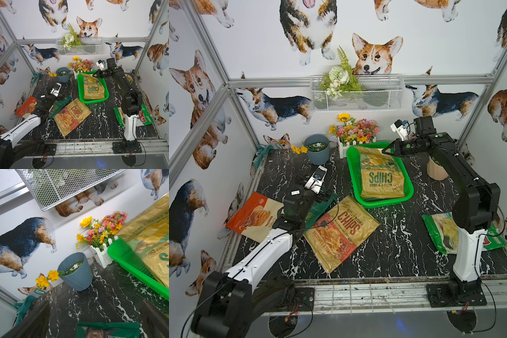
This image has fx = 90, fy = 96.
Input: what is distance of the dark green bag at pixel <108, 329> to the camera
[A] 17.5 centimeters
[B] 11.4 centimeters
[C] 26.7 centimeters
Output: C
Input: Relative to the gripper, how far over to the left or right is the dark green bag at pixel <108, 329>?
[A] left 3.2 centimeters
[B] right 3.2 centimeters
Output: B
